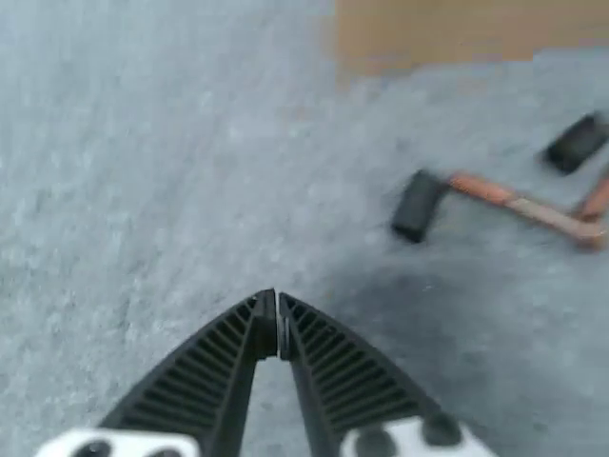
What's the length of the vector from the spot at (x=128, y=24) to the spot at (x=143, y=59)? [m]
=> 0.037 m
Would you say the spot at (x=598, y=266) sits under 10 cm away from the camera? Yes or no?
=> no
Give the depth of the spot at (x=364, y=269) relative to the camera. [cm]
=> 20.8 cm
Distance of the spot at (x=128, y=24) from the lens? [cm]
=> 29.2 cm
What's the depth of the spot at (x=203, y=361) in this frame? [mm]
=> 99 mm
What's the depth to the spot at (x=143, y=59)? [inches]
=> 10.9 in
